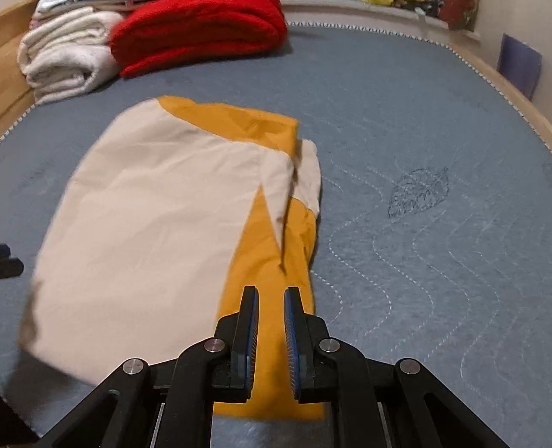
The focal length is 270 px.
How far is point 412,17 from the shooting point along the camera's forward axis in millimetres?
835

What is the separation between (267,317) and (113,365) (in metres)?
0.132

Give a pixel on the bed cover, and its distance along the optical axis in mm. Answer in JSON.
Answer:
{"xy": [440, 233], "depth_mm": 294}

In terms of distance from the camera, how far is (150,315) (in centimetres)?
18.5

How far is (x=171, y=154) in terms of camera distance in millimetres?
298

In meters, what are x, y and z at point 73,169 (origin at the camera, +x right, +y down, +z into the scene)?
(-0.425, -0.116, 0.432)

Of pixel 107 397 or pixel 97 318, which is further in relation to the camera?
pixel 97 318

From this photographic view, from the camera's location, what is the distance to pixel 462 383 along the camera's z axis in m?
0.184

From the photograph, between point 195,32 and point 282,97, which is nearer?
point 282,97

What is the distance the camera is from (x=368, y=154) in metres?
0.389

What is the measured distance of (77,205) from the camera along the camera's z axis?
0.258 metres

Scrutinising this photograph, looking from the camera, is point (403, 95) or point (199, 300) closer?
point (199, 300)

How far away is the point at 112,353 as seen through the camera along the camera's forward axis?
0.164 m

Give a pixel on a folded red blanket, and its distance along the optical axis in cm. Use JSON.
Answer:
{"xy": [198, 26], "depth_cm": 59.3}

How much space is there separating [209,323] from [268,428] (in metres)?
0.114

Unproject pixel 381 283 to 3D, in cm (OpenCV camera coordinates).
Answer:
(11.2, 6.3, 26.4)

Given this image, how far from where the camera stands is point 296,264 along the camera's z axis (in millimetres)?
242

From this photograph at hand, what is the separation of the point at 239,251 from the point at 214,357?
0.159m

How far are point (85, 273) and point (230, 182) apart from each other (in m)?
0.176
